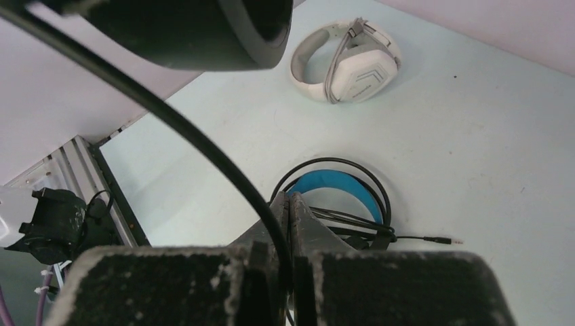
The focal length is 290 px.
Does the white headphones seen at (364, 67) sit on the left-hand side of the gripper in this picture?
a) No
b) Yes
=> a
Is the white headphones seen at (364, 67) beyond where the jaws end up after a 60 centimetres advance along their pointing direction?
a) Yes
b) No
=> b
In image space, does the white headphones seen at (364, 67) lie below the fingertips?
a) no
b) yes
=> a
